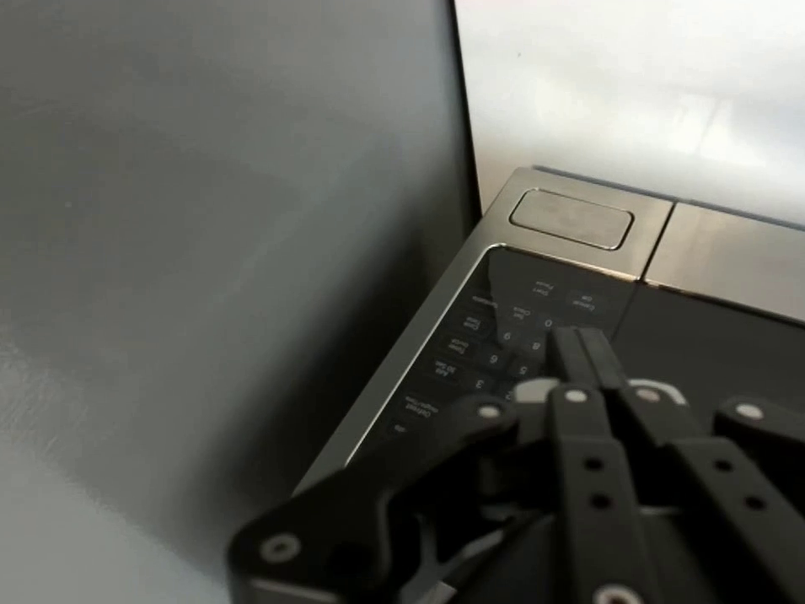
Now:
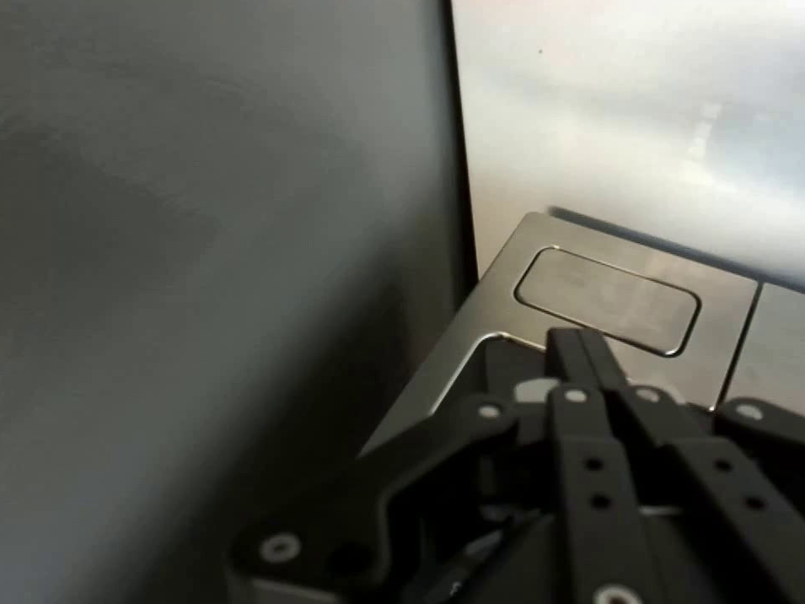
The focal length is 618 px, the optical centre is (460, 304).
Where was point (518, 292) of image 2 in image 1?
[512, 217]
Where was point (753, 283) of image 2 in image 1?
[672, 203]
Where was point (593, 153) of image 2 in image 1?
[558, 122]
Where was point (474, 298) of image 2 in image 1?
[479, 225]
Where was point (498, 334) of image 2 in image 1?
[499, 244]
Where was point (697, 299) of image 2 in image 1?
[632, 215]
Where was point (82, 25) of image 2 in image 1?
[258, 53]
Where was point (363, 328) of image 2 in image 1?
[401, 261]
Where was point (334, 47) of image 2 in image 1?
[383, 58]
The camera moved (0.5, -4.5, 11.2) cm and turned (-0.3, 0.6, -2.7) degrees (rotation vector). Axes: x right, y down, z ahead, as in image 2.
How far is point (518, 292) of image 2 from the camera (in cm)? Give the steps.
In image 1: (512, 217)
Lens distortion: small
Without the rotation = (512, 217) rotated by (0.3, -0.6, 2.7) degrees = (510, 216)
Shift in y = 216 - 292 = -76 px
Pixels from centre = 216 - 304 = -88 px
Depth = (focal length · move down - pixels from centre · move ahead) / shift = (618 · (-4.5) - (-88) · 11.2) / (-76) = (-2781 - (-985.6)) / (-76) = -1795.4 / (-76) = 23.6 cm
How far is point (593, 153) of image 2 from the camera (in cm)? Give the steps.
In image 1: (558, 122)
Lens distortion: small
Without the rotation = (558, 122) rotated by (0.3, -0.6, 2.7) degrees = (560, 123)
Shift in x = 560 - 593 = -33 px
Pixels from centre = 560 - 460 = 100 px
Depth = (focal length · move right - pixels from centre · move ahead) / shift = (618 · 0.5 - 100 · 11.2) / (-33) = (309 - 1120) / (-33) = -811 / (-33) = 24.6 cm
